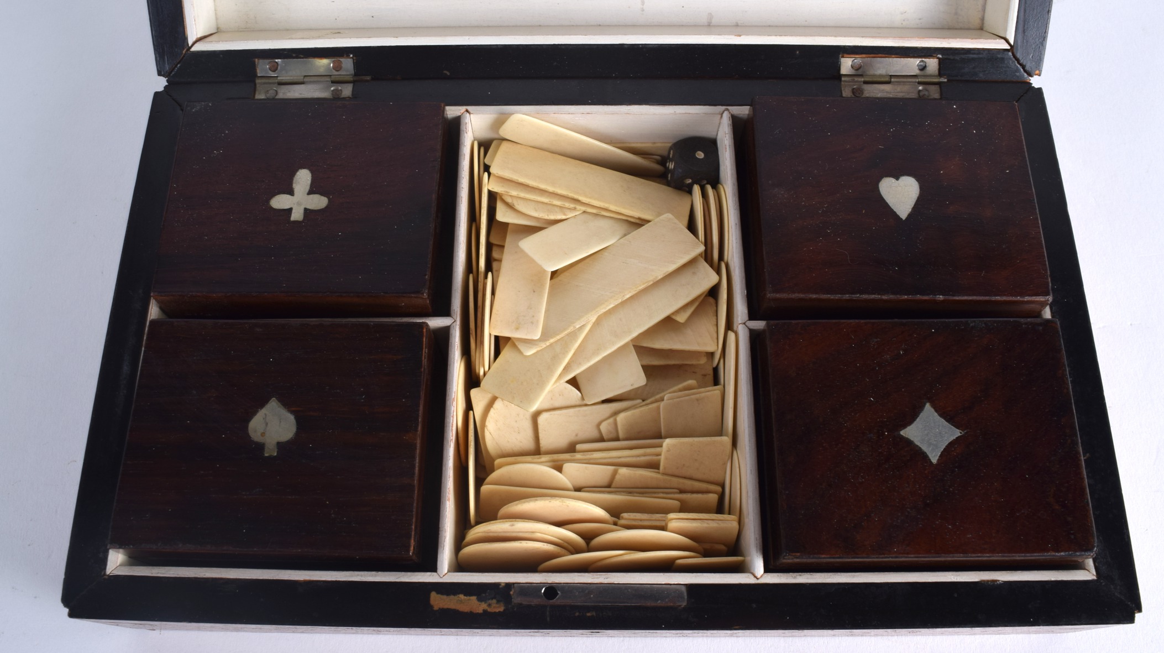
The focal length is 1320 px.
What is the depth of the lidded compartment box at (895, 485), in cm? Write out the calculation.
Edges: (760, 444), (1080, 444)
True size: about 8.9 cm
Apparent size = 1080 - 760 = 320 px
Depth = focal length * true size / apparent size = 1320 * 8.9 / 320 = 36.7 cm
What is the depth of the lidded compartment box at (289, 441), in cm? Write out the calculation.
Edges: (125, 441), (425, 441)
True size: about 8.4 cm
Apparent size = 425 - 125 = 300 px
Depth = focal length * true size / apparent size = 1320 * 8.4 / 300 = 37.0 cm
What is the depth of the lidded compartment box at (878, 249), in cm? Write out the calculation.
Edges: (749, 207), (1037, 207)
True size: about 8.6 cm
Apparent size = 1037 - 749 = 288 px
Depth = focal length * true size / apparent size = 1320 * 8.6 / 288 = 39.4 cm
